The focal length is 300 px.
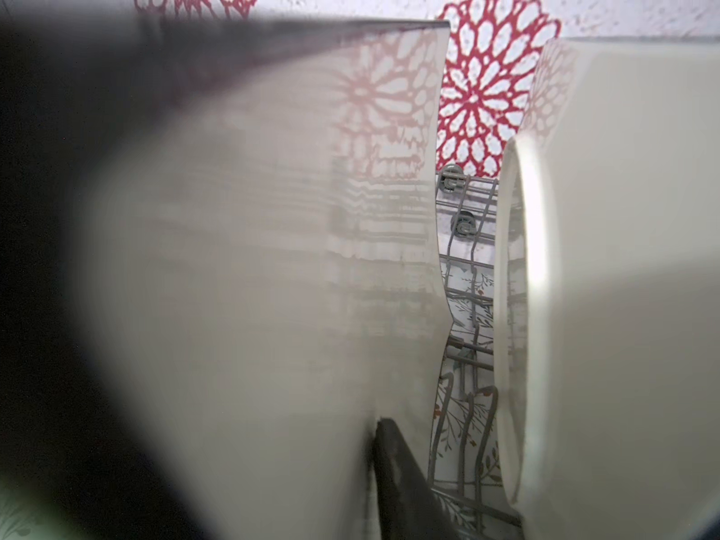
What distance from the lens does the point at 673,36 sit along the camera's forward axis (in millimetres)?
267

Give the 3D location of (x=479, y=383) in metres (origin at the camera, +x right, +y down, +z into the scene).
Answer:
(0.098, 0.087, 0.258)

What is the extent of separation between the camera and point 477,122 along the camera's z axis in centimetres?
34.2

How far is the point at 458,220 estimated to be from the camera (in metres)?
0.392

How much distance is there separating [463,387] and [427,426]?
45 mm

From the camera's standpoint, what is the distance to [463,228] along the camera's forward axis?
392mm

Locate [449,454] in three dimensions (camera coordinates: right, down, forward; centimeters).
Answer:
(6.1, 11.8, 21.4)

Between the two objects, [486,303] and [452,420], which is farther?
[486,303]

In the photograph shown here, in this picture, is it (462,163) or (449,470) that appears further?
(462,163)

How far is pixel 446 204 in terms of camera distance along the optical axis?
0.387 meters

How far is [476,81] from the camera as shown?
12.65 inches

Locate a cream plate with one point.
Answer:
(265, 281)

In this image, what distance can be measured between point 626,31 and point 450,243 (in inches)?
9.24

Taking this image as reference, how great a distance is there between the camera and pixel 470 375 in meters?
0.263

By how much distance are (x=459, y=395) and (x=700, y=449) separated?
0.199 meters

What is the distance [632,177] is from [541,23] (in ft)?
0.965

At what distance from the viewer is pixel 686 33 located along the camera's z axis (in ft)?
0.864

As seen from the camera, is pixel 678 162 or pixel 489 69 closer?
pixel 678 162
